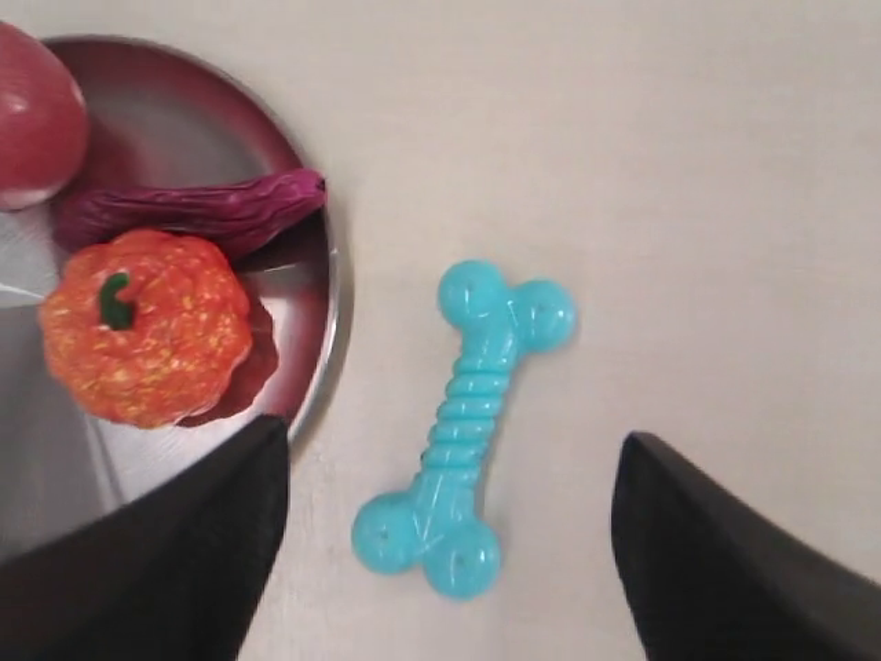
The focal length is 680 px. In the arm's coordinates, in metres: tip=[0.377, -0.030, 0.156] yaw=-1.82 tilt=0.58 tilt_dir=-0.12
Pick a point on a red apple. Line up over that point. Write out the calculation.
Red apple: at (44, 123)
Where the gripper would land: (465, 472)
Error right in the picture ≈ -0.170 m
Error up in the picture ≈ 0.136 m
Picture right, in the arm's axes = (cos(yaw), sin(yaw)) = (cos(-1.82), sin(-1.82)) = (-0.247, -0.969)
Picture up, in the arm's axes = (-sin(yaw), cos(yaw)) = (0.969, -0.247)
Move = error right * picture right + error up * picture up = -0.170 * (-0.247, -0.969) + 0.136 * (0.969, -0.247) = (0.174, 0.131) m
Goal = tip + move = (0.377, -0.030) + (0.174, 0.131) = (0.551, 0.101) m
Length of the move = sqrt(0.174^2 + 0.131^2) = 0.218 m
Lined up to begin with (within 0.02 m)? 0.218 >= 0.02, so no
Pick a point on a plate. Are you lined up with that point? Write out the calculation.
Plate: at (175, 123)
Where the gripper would land: (465, 472)
Error right in the picture ≈ -0.138 m
Error up in the picture ≈ 0.158 m
Picture right, in the arm's axes = (cos(yaw), sin(yaw)) = (cos(-1.82), sin(-1.82)) = (-0.247, -0.969)
Picture up, in the arm's axes = (-sin(yaw), cos(yaw)) = (0.969, -0.247)
Move = error right * picture right + error up * picture up = -0.138 * (-0.247, -0.969) + 0.158 * (0.969, -0.247) = (0.187, 0.095) m
Goal = tip + move = (0.377, -0.030) + (0.187, 0.095) = (0.564, 0.065) m
Length of the move = sqrt(0.187^2 + 0.095^2) = 0.210 m
Lined up (within 0.02 m)? 0.210 >= 0.02, so no
